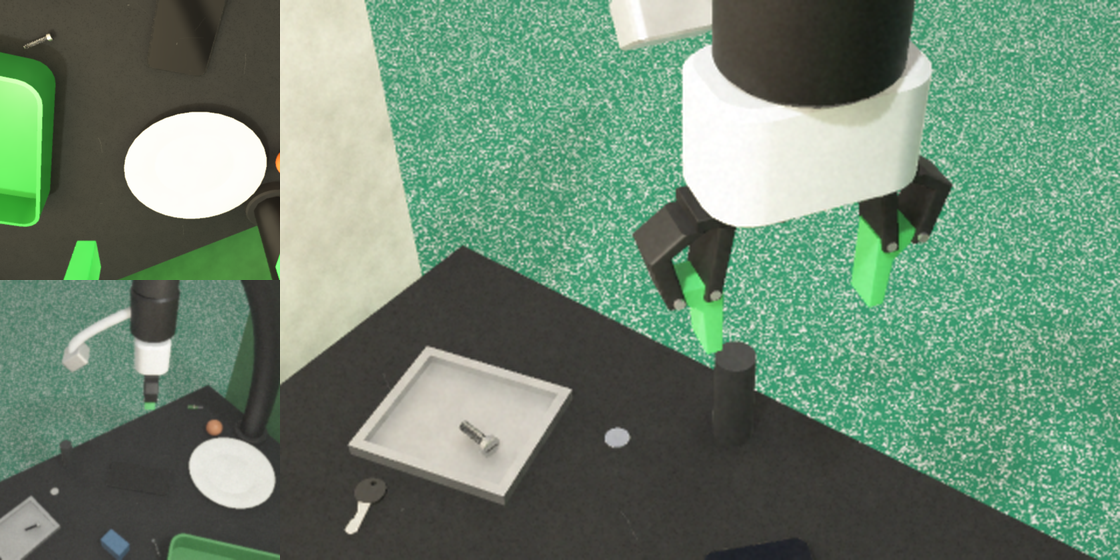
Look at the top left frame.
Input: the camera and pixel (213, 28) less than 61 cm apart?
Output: yes
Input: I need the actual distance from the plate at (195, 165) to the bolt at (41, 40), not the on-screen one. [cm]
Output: 27.2 cm
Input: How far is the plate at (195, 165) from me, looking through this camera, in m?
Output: 0.490 m
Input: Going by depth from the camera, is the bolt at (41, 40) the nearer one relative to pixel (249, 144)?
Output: yes
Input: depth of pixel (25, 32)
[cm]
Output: 38.8 cm
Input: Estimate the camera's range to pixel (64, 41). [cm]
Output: 39.2 cm
